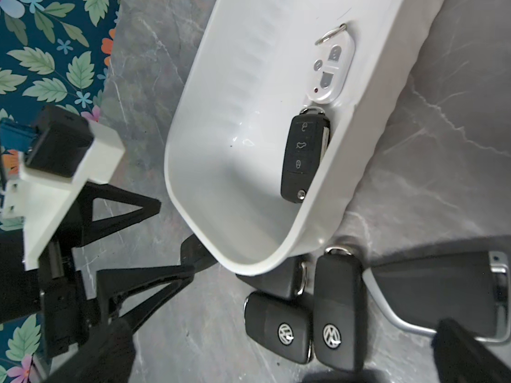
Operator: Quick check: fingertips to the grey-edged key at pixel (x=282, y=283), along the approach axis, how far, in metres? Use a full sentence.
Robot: For the fingertips to be even with the grey-edged key at pixel (x=282, y=283), the arm must advance 0.100 metres.
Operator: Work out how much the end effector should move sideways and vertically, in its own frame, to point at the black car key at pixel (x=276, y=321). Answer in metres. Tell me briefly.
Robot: Shift 0.003 metres right and 0.104 metres down.
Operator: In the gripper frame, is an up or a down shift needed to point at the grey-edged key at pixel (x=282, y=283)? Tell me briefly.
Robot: Shift down.
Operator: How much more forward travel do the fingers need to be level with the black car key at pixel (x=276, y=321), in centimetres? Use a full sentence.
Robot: The forward offset of the black car key at pixel (x=276, y=321) from the gripper's fingertips along the approach axis is 8.5 centimetres.
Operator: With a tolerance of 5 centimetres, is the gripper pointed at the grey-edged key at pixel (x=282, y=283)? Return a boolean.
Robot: False
